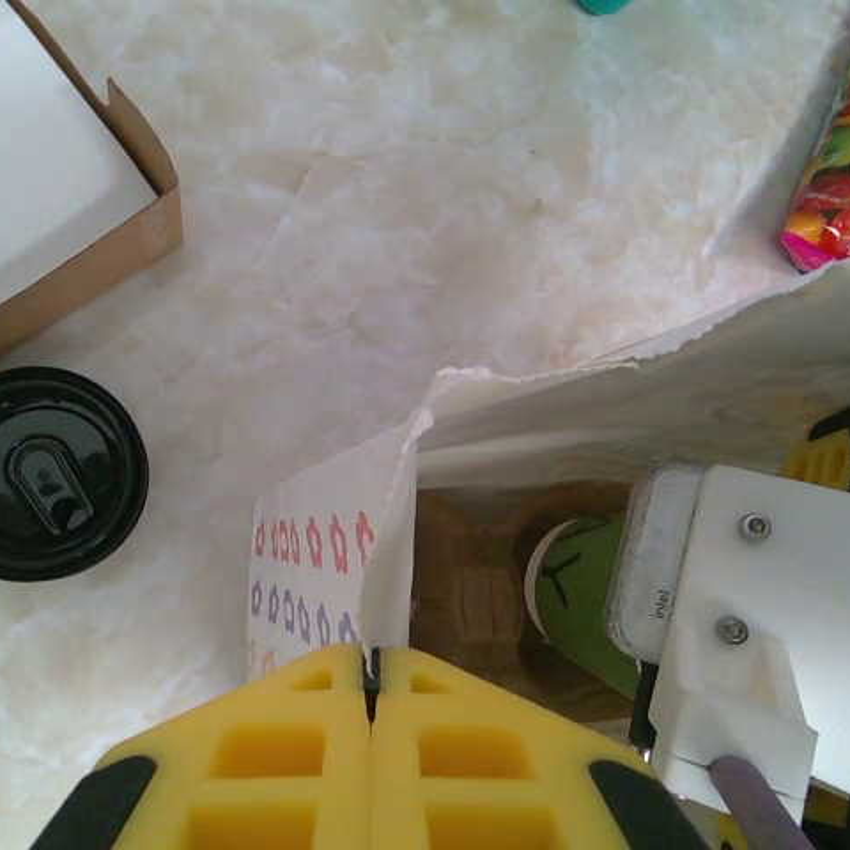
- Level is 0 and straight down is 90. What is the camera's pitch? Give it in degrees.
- approximately 70°
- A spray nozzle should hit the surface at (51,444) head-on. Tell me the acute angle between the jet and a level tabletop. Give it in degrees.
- approximately 86°
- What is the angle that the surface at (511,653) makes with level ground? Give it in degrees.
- approximately 6°
